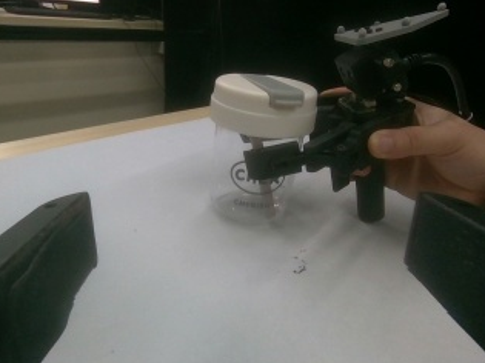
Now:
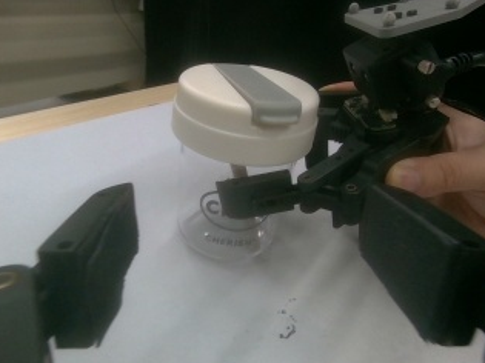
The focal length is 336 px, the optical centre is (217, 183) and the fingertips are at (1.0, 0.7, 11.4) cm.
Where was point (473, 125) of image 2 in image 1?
[436, 112]
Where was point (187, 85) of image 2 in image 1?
[222, 83]
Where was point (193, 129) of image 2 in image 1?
[226, 114]
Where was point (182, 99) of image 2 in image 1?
[219, 92]
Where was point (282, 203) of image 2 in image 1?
[293, 165]
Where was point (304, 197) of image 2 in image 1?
[308, 158]
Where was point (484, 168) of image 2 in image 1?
[439, 135]
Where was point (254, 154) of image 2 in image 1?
[271, 128]
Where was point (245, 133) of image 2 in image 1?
[265, 112]
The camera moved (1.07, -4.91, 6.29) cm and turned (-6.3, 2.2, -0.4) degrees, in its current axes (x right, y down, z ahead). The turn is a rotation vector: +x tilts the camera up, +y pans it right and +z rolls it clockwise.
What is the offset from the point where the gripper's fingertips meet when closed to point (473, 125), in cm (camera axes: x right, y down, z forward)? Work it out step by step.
Same point in image 1: (436, 112)
Lens distortion: small
Corrected for the turn = (436, 112) rotated by (6.3, -2.2, 0.4) degrees = (425, 76)
Shift in y = 76 - 125 = -49 px
Pixels from centre = 76 - 183 = -107 px
Depth = (focal length * move down - pixels from centre * move ahead) / shift = (336 * (-4.91) - (-107) * 6.29) / (-49) = (-1649.76 - (-673.03)) / (-49) = -976.73 / (-49) = 19.9 cm
Right of the camera ~ 15.4 cm
Down from the camera ~ -3.5 cm
From the fingertips = (right, down, depth) - fingertips = (15.4, -3.5, 19.9) - (1.0, 0.7, 11.4) = (14.4, -4.2, 8.5) cm
Would the fingertips close on that exact spot? no
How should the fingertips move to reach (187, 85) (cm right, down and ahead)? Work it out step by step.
Same point in image 1: (222, 83)
Lens distortion: small
Corrected for the turn = (222, 83) rotated by (6.3, -2.2, 0.4) degrees = (210, 41)
Shift in y = 41 - 85 = -44 px
Pixels from centre = 41 - 183 = -142 px
Depth = (focal length * move down - pixels from centre * move ahead) / shift = (336 * (-4.91) - (-142) * 6.29) / (-44) = (-1649.76 - (-893.18)) / (-44) = -756.58 / (-44) = 17.2 cm
Right of the camera = (x - centre x) * depth / focal length = (187 - 217) * 17.2 / 336 = -1.5 cm
Down from the camera = (y - centre y) * depth / focal length = (85 - 183) * 17.2 / 336 = -5.0 cm
From the fingertips = (right, down, depth) - fingertips = (-1.5, -5.0, 17.2) - (1.0, 0.7, 11.4) = (-2.5, -5.7, 5.8) cm
Would the fingertips close on that exact spot? no
